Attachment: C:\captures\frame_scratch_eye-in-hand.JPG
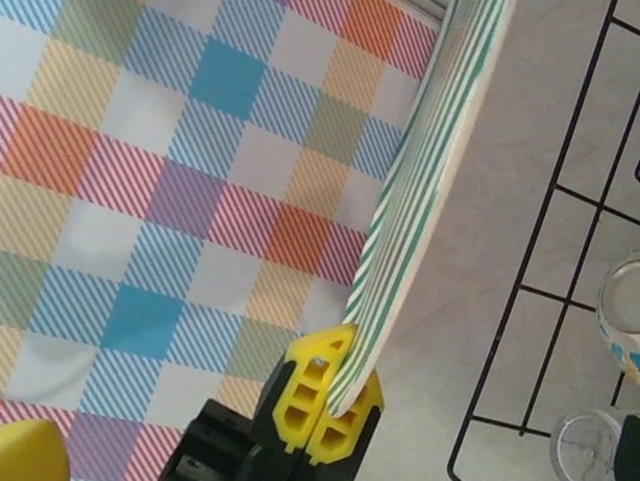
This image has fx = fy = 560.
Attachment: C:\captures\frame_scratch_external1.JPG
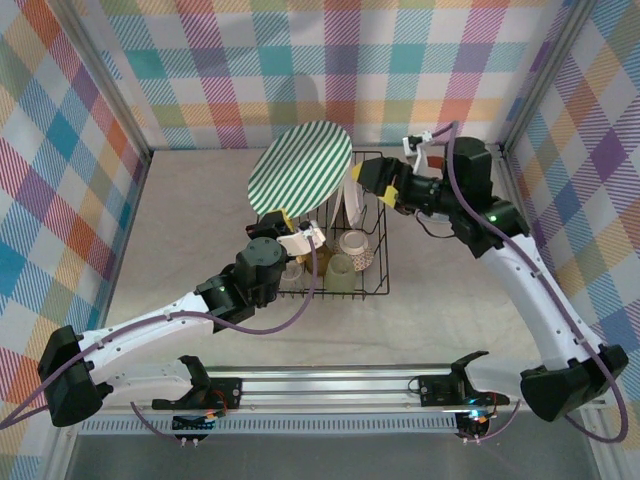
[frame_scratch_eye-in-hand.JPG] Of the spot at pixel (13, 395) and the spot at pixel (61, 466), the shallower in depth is the spot at pixel (61, 466).
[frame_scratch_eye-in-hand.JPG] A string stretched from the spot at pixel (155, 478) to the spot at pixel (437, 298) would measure 462 mm.
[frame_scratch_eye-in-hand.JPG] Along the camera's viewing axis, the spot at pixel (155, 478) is 770 mm out.
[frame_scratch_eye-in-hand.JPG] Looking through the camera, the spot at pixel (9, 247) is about 670 mm away.
